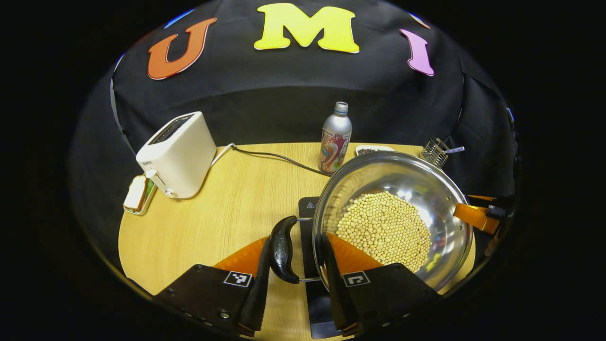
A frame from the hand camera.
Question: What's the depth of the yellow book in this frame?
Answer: not visible

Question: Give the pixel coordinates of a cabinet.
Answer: no cabinet in this image

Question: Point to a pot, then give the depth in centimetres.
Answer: (425, 190), 20.8 cm

